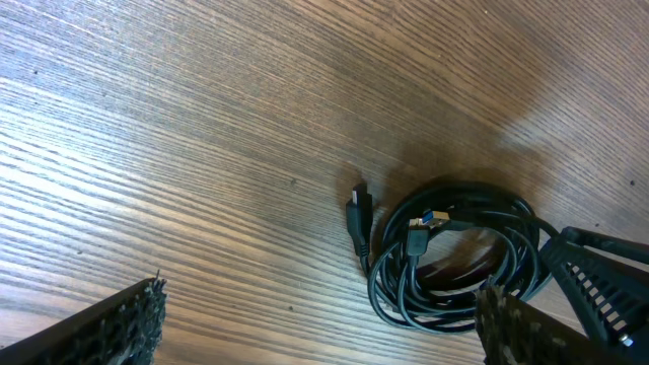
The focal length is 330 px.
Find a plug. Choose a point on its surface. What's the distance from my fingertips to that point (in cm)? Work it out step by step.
Where the fingertips would meet: pixel (321, 300), depth ≈ 9.5 cm
Plug: pixel (359, 204), depth ≈ 20.7 cm
Forward = object depth - fingertip depth = 20.7 - 9.5 = 11.2 cm
Right of the fingertips ≈ 2.2 cm
Down from the fingertips ≈ -2.1 cm
Total distance = √(forward² + right² + down²) = √(11.2² + 2.2² + (-2.1)²) = 11.6 cm
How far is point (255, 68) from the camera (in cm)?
17.2
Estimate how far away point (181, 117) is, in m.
0.177
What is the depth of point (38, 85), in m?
0.158
